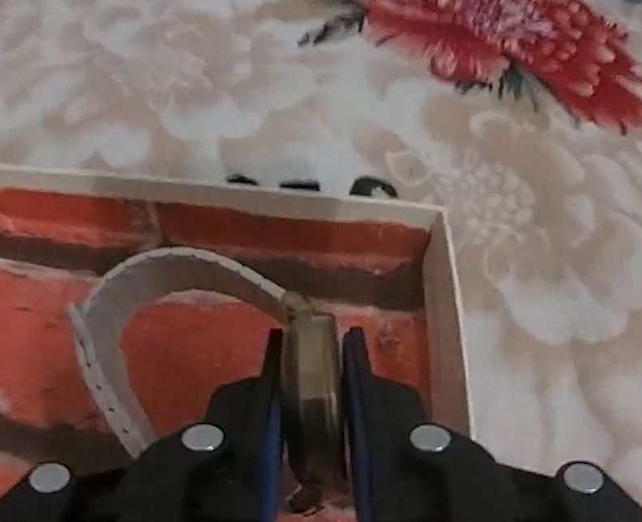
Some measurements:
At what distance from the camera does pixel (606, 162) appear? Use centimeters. 25.3
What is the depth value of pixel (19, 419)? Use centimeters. 15.6
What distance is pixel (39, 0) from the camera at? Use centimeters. 33.7
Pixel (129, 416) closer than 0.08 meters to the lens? Nope.
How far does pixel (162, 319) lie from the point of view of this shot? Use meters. 0.187
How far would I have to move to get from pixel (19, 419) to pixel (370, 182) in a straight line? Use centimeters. 18.5
